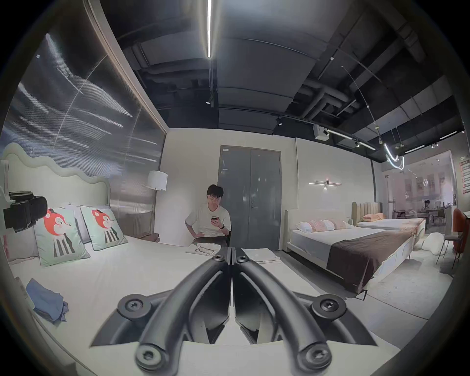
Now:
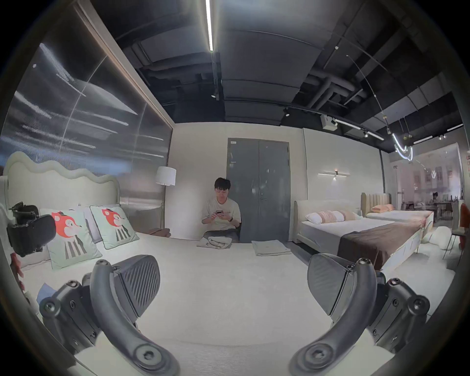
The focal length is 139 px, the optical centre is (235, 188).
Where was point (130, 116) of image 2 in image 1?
[125, 118]
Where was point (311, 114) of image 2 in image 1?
[304, 124]
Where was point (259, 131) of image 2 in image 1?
[252, 139]
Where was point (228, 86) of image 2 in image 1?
[223, 93]
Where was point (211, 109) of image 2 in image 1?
[205, 115]
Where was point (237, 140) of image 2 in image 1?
[230, 147]
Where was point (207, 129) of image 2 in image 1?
[200, 135]
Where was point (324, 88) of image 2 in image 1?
[318, 99]
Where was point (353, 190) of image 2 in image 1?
[344, 199]
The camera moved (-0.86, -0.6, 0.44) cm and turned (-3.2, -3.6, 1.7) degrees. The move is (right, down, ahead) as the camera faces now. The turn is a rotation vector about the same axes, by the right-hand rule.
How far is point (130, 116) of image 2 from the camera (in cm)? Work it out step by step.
In image 1: (125, 118)
Lens distortion: too large to triangulate
Depth ≈ 151.1 cm
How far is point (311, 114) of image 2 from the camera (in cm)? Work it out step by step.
In image 1: (304, 124)
Lens distortion: too large to triangulate
Depth ≈ 318.9 cm
